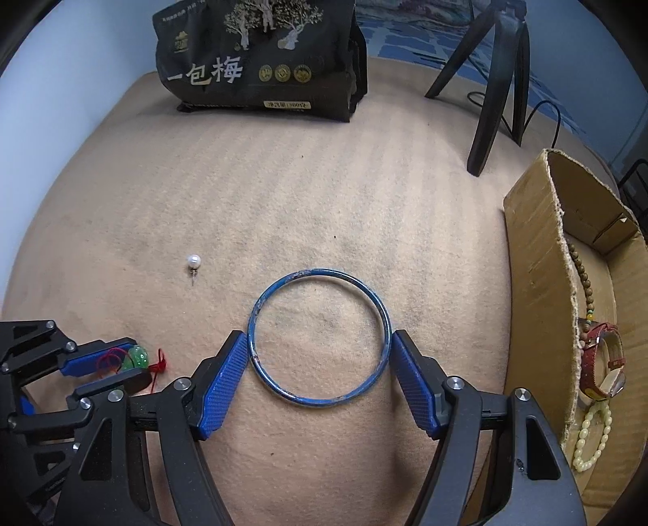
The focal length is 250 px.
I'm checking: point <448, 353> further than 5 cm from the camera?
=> Yes.
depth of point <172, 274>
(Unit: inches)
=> Somewhere near 5.5 in.
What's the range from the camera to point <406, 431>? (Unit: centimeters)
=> 9.7 cm, roughly.
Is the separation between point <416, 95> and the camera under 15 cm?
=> No.
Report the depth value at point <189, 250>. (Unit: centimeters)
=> I'd estimate 14.6 cm.
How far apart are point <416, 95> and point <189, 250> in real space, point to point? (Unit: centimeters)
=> ~27.7 cm
